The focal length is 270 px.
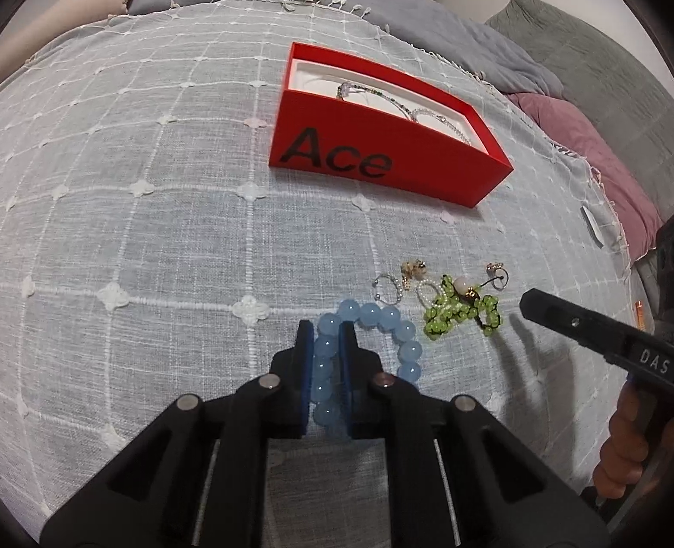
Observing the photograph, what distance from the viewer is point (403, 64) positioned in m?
0.364

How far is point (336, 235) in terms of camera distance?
0.151m

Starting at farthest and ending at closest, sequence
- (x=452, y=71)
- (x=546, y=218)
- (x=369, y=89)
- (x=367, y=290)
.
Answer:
(x=452, y=71)
(x=546, y=218)
(x=369, y=89)
(x=367, y=290)

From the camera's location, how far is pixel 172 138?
0.471ft

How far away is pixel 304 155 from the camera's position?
0.499 ft

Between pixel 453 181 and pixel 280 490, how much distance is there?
8.69 inches

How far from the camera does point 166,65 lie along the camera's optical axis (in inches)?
7.09

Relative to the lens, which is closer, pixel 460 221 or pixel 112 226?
pixel 112 226

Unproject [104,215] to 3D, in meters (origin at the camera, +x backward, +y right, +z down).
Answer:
(-0.108, -0.135, -0.032)

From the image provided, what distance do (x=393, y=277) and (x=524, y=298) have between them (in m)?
0.084

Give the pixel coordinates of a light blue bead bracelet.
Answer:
(371, 313)

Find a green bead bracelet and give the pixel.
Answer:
[461,313]

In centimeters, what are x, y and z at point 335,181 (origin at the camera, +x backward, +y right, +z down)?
(-16.8, -0.1, -6.1)

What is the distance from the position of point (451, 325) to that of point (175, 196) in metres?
0.181

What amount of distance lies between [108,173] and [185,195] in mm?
69

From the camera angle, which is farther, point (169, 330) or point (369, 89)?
point (369, 89)

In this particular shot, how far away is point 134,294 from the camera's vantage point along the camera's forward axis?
0.101 meters

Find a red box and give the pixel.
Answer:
[392, 164]

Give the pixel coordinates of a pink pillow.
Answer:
(595, 164)

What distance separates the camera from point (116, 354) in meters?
0.087

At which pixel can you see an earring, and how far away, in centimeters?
[413, 269], 16.0 centimeters

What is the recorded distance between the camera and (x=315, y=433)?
0.344 feet
